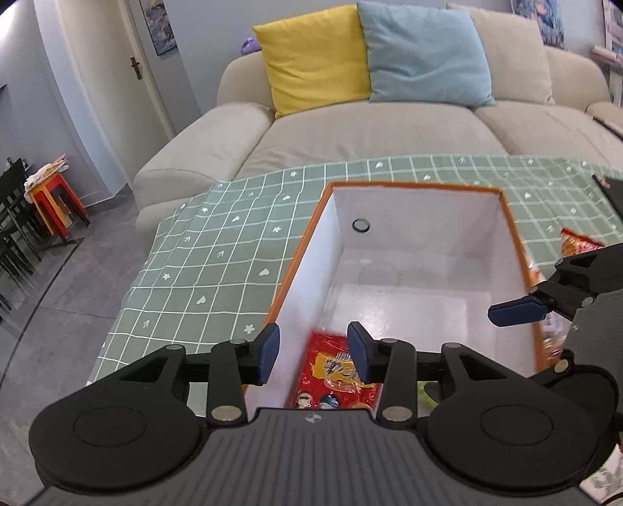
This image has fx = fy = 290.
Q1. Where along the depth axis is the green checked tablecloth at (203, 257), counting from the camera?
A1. Approx. 47.7 cm

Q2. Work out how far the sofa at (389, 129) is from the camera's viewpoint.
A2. Approx. 68.9 cm

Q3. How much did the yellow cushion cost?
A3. I can't tell the yellow cushion's price from the photo.

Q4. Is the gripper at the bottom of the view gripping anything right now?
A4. It doesn't appear to be gripping anything, as its two blue-tipped fingers are apart, with a red packet visible just beyond them.

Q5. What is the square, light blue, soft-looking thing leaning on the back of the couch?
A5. It's a light blue cushion.

